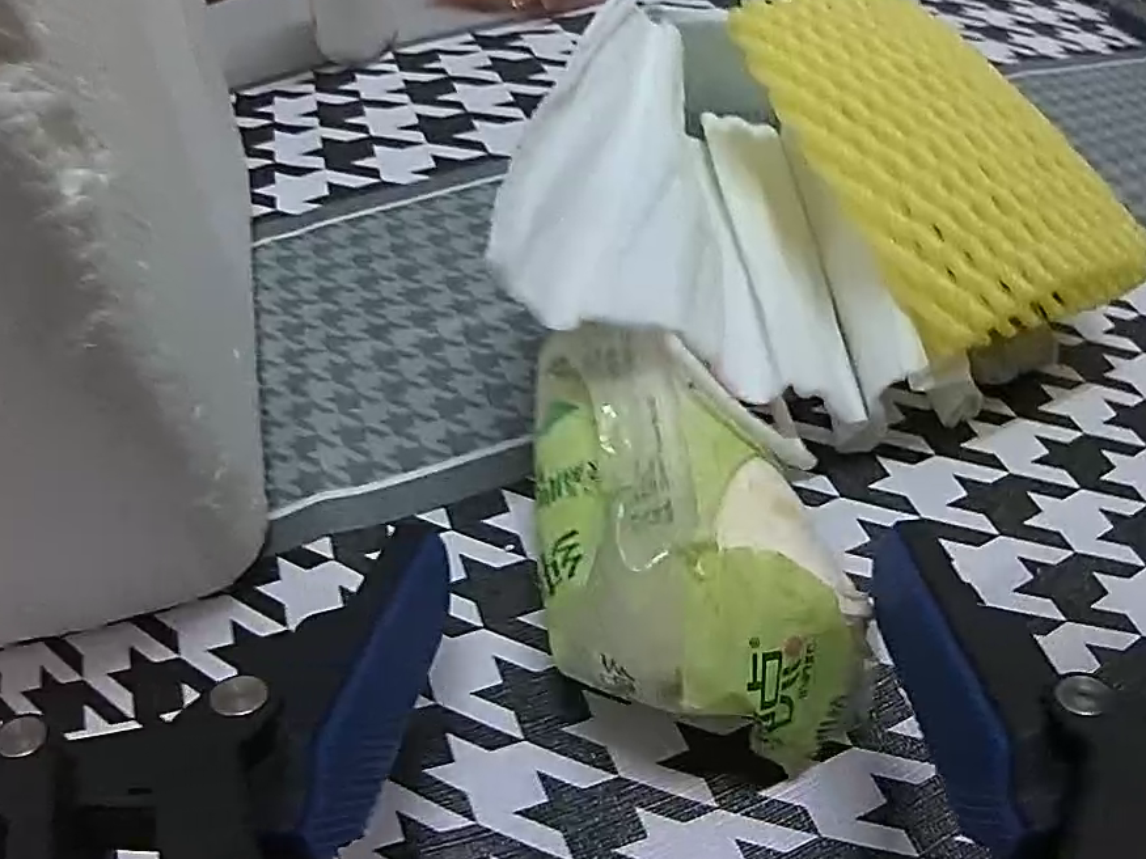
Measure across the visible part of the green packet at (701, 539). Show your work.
Actual size ≈ 4.3 cm
Edges: (548, 633), (790, 486)
Size in pixels = sqrt((790 - 548)^2 + (633 - 486)^2) = 283 px
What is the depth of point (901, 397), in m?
0.176
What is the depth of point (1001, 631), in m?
0.086
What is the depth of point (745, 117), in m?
0.238
